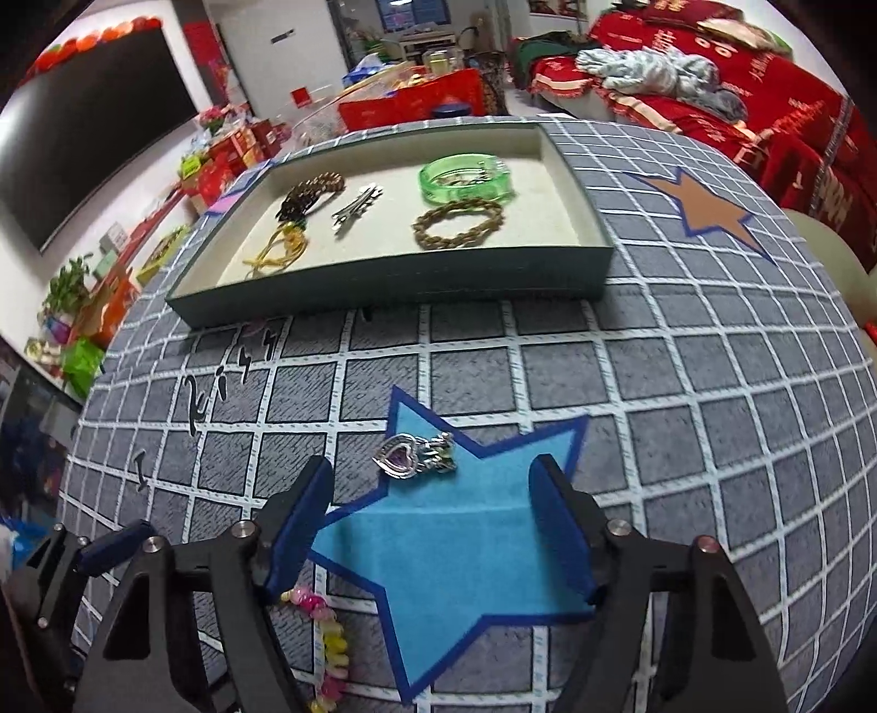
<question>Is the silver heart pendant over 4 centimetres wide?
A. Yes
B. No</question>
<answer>B.</answer>
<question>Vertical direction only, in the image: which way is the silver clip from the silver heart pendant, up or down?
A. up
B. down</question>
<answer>A.</answer>
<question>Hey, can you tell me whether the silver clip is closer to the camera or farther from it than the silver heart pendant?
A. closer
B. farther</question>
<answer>B.</answer>
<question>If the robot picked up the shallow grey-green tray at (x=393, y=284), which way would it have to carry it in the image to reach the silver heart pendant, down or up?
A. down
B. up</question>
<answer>A.</answer>
